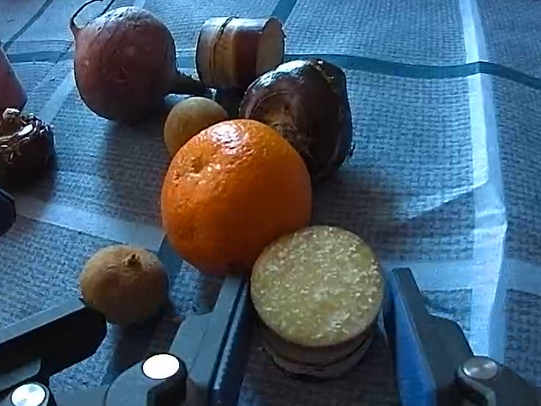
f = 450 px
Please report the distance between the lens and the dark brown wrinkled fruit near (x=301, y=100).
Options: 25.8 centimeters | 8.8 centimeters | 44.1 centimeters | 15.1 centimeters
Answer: 15.1 centimeters
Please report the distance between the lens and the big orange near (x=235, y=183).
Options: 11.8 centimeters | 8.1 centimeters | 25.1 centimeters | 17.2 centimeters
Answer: 11.8 centimeters
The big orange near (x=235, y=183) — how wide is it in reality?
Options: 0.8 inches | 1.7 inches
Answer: 1.7 inches
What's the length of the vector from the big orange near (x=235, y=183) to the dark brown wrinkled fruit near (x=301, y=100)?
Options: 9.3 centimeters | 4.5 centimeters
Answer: 4.5 centimeters
